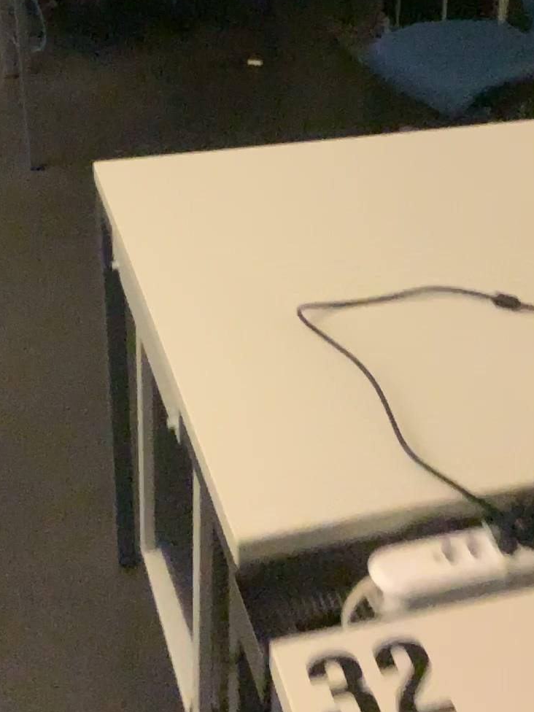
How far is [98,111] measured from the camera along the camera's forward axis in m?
3.69

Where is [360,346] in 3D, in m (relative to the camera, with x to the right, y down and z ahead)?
(0.10, -0.01, 1.26)

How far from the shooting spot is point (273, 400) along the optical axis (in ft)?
3.86

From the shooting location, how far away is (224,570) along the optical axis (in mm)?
1059

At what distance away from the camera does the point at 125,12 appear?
14.5ft

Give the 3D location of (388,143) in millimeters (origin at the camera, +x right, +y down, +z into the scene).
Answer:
(179, -313, 1703)

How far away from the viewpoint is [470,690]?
88cm

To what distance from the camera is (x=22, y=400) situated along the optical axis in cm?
240

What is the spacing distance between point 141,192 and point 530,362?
0.59 meters

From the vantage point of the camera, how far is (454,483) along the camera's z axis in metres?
1.08

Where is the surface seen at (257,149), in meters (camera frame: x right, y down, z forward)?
(-0.02, -0.30, 1.71)

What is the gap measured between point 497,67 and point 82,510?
1581 mm

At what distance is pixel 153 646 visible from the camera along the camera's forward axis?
1.81m

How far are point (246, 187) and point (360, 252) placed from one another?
0.23m

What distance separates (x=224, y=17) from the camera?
4447 mm
